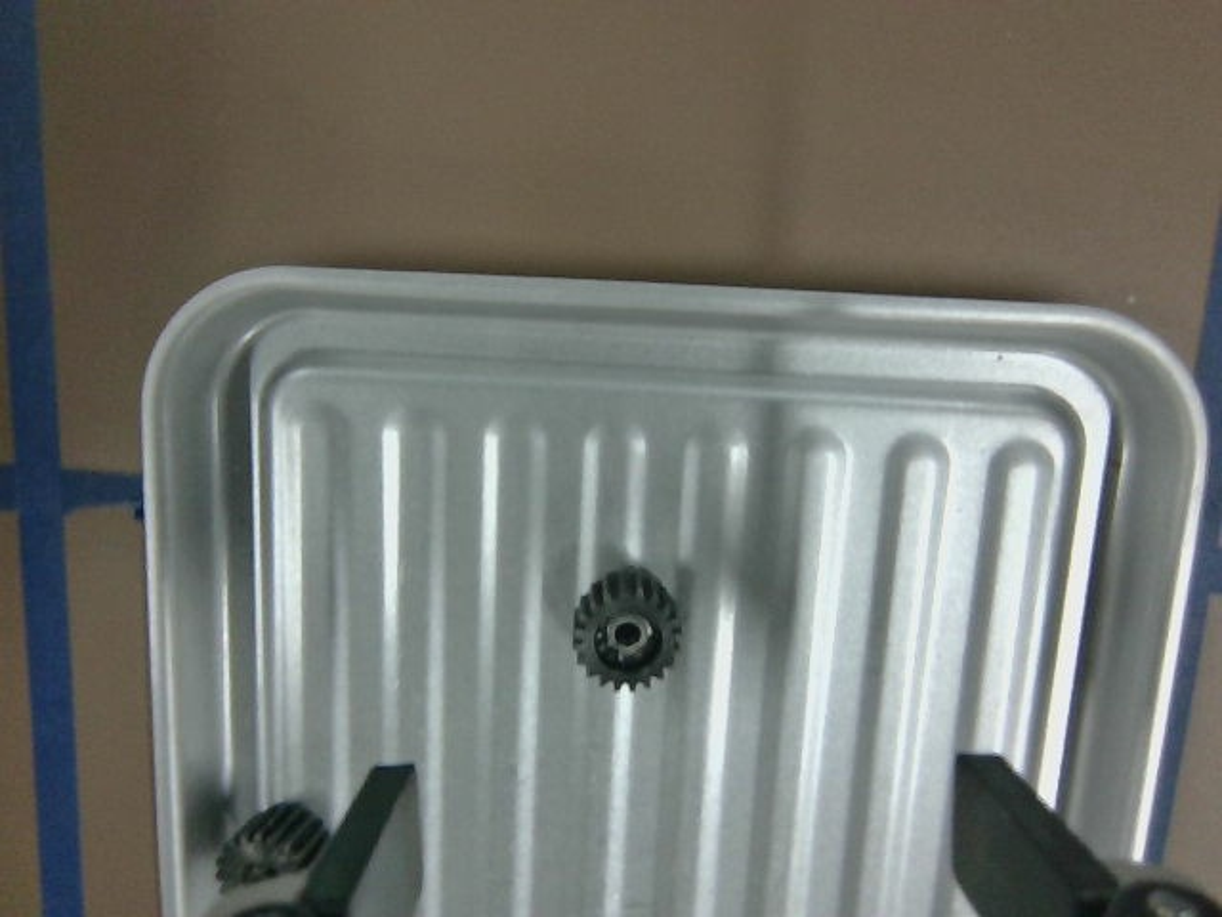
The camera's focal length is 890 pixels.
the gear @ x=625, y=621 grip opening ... 2.1cm
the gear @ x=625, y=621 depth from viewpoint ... 17.6cm
